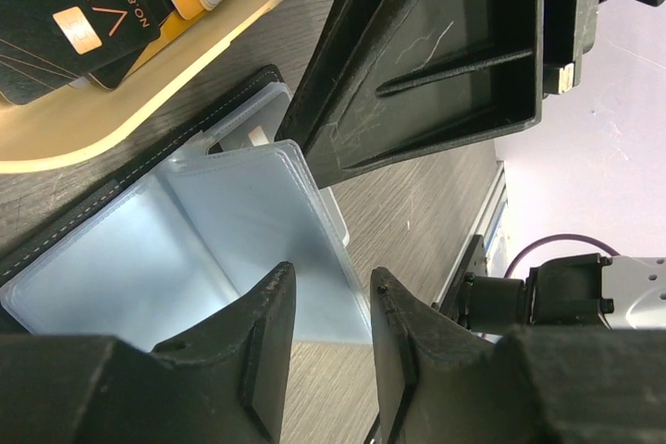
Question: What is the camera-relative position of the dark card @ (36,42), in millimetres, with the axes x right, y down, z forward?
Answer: (-79, -48, 103)

